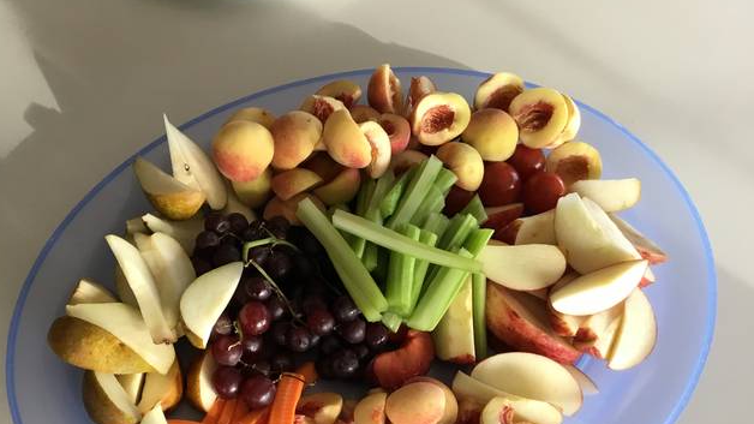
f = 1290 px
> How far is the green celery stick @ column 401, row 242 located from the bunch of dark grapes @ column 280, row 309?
Approx. 3.5 inches
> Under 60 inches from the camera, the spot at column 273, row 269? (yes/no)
Yes
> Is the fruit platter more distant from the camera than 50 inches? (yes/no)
No
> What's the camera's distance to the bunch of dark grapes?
Approx. 32.8 inches
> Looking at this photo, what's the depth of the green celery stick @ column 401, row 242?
Approx. 33.1 inches
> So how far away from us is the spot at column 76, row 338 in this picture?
Approx. 32.3 inches
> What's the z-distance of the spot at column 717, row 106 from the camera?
Approx. 40.1 inches
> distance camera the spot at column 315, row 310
Approx. 32.7 inches
